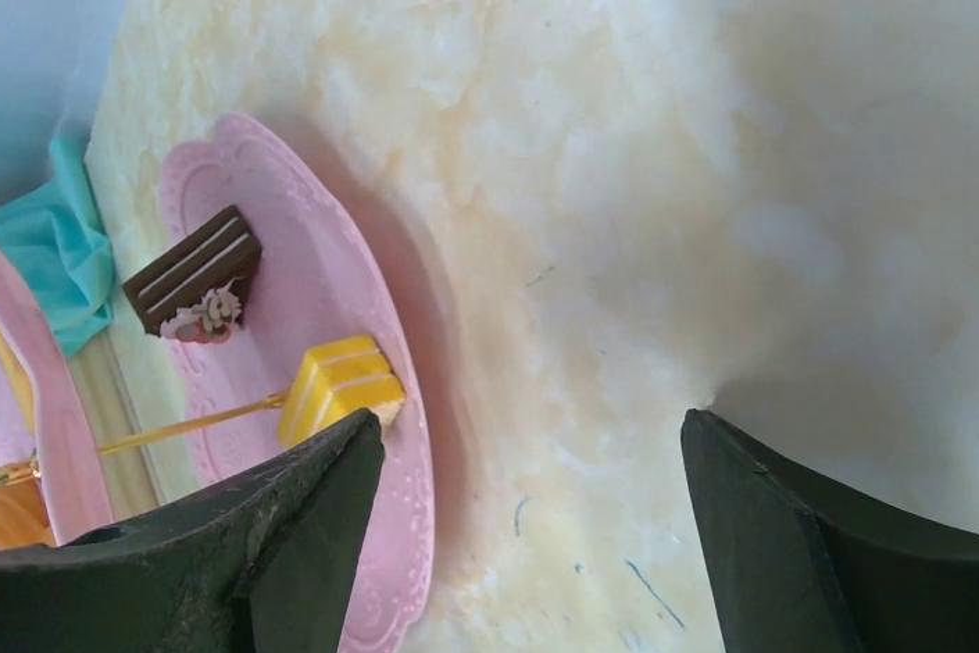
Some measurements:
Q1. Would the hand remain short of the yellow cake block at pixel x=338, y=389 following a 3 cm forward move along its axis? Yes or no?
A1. yes

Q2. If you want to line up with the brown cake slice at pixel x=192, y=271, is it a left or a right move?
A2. left

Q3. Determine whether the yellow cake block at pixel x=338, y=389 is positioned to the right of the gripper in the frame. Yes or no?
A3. no

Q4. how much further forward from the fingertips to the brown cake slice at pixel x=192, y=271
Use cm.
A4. 13.3 cm

